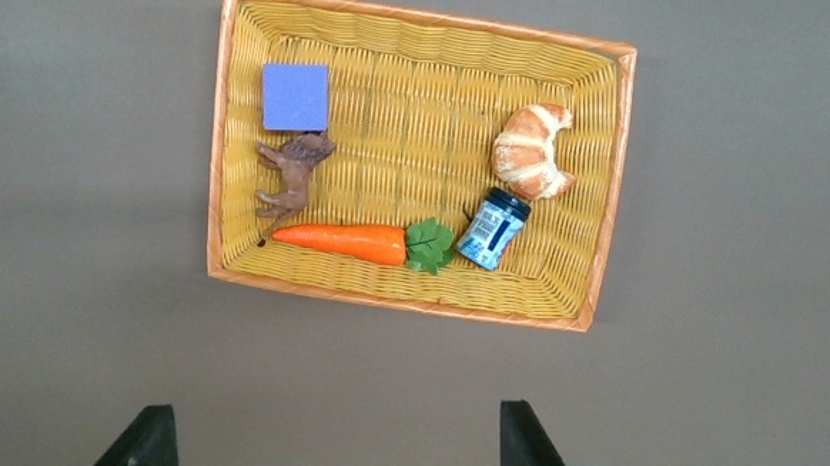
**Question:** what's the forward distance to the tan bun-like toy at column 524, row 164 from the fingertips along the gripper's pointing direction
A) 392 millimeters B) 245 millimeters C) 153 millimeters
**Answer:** A)

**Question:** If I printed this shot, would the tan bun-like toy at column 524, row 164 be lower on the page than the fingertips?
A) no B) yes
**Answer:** A)

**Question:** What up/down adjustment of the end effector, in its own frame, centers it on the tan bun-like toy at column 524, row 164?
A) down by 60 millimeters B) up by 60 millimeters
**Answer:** B)

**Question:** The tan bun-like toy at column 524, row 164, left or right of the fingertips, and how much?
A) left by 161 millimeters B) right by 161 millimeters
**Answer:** B)

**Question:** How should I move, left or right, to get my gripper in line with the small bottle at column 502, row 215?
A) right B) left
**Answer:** A)

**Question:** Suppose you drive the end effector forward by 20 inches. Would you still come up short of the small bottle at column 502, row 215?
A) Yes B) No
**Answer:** B)

